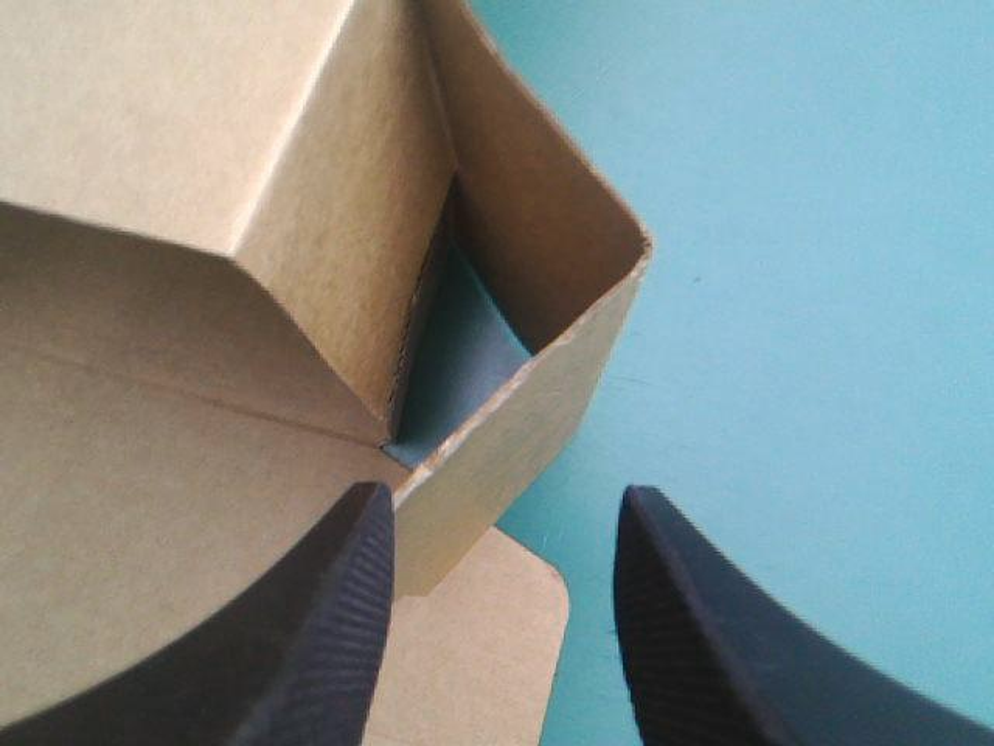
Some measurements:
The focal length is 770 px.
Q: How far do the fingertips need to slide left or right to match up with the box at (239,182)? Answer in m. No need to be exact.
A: 0.05 metres left.
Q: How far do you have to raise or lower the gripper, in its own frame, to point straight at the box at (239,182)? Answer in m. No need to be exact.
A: 0.05 metres up.
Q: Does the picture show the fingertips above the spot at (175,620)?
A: Yes.
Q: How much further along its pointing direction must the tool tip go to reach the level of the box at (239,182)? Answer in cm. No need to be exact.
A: 5 centimetres.
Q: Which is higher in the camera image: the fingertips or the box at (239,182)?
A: The box at (239,182).
